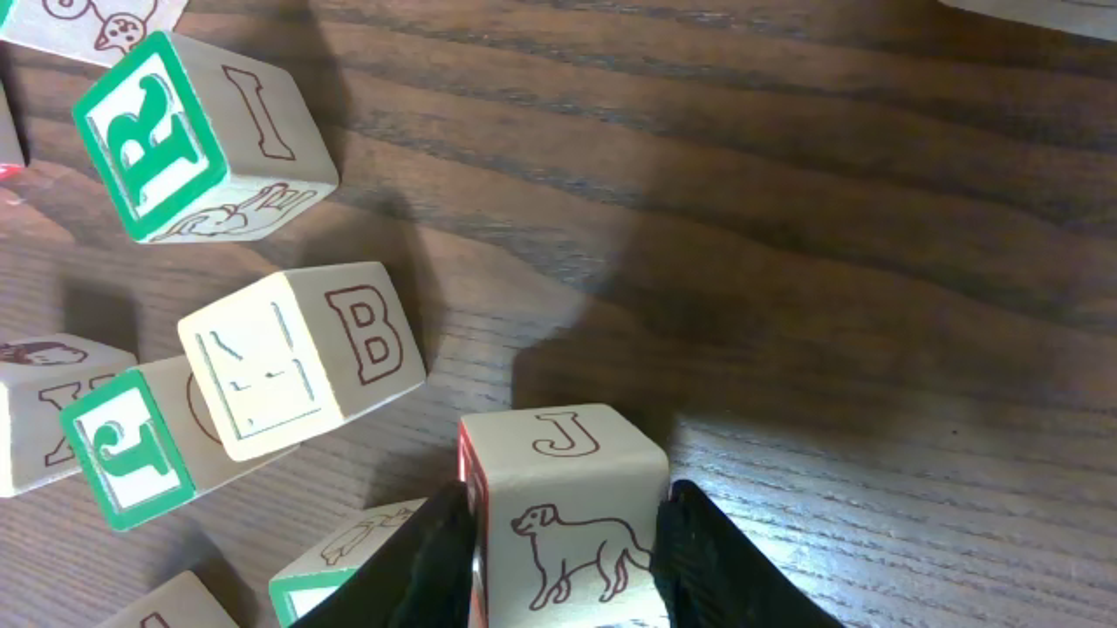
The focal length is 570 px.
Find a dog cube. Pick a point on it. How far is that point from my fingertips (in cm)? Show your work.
Where the fingertips would meet: at (556, 515), depth: about 9.5 cm
Dog cube: at (192, 116), depth: about 10.1 cm
Forward = object depth - fingertip depth = 10.1 - 9.5 = 0.6 cm
Right of the fingertips: about -6.5 cm
Down from the fingertips: about -6.9 cm
Total distance = sqrt(forward^2 + right^2 + down^2) = sqrt(0.6^2 + (-6.5)^2 + (-6.9)^2) = 9.5 cm
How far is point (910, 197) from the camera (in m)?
0.096
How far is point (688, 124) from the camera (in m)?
0.105
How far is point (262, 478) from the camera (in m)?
0.149
